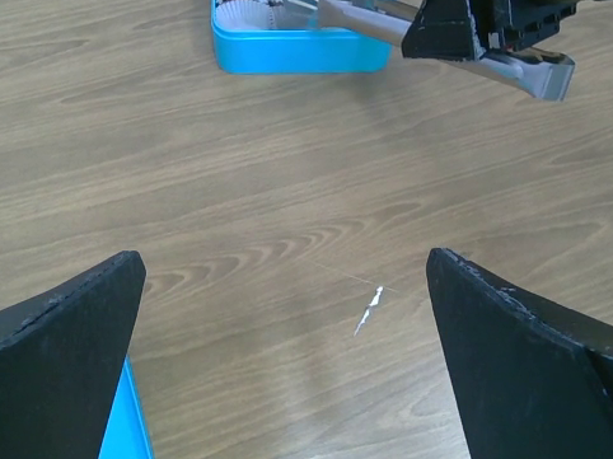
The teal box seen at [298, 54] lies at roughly 48.8 cm from the camera.
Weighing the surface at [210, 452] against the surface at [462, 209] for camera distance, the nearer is the surface at [210, 452].
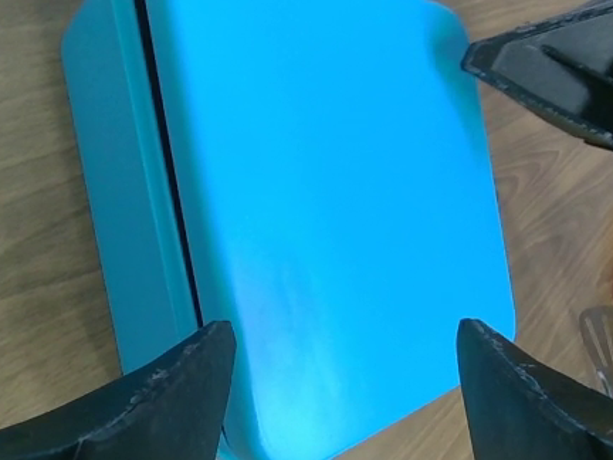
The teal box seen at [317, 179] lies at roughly 19.9 cm from the camera.
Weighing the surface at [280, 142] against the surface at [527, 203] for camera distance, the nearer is the surface at [280, 142].
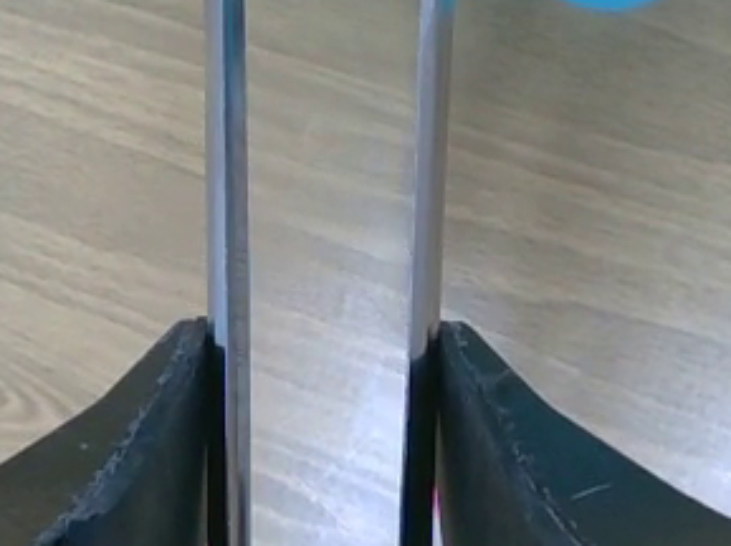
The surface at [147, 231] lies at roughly 29.2 cm from the camera.
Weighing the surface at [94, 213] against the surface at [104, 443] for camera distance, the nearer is the surface at [104, 443].
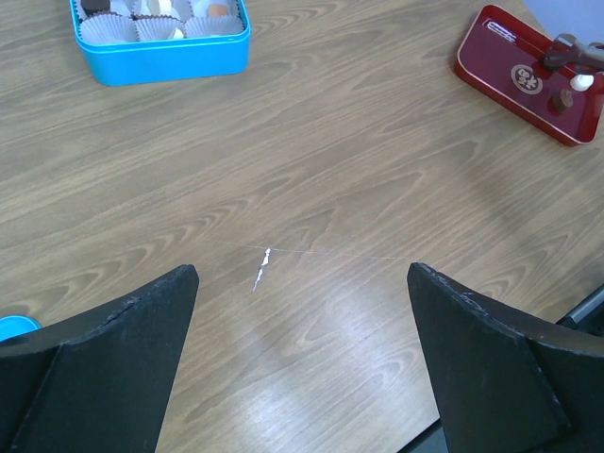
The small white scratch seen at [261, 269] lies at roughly 39.7 cm from the camera.
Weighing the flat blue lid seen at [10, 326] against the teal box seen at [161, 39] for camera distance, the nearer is the flat blue lid.
